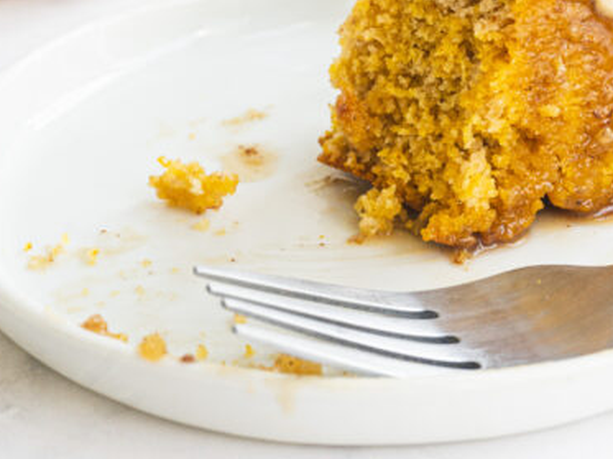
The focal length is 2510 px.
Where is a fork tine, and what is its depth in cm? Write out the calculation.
Location: (354, 351)
Edge pixels: (235, 328), (479, 367)
Size in the image = sqrt((479 - 235)^2 + (367 - 328)^2) = 247 px
True size: about 4.6 cm
Distance from the camera = focal length * true size / size in the image = 2510 * 4.6 / 247 = 46.7 cm
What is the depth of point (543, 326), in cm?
48.3
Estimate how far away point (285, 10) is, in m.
0.614
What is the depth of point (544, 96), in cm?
53.2
